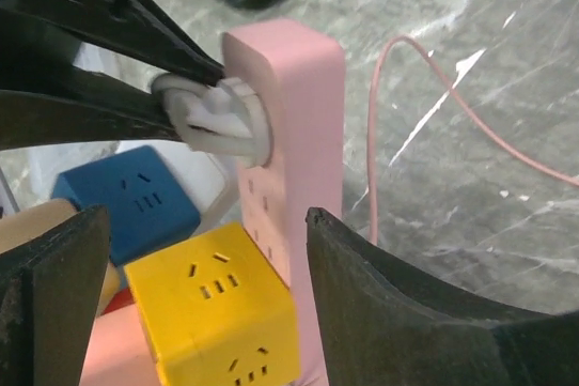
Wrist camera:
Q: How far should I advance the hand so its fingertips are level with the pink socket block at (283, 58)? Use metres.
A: Around 0.032 m to go.
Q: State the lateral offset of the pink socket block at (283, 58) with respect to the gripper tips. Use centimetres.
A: Best guess: 2.4 cm to the right.
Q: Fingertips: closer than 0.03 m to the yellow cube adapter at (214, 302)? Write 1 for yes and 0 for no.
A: 0
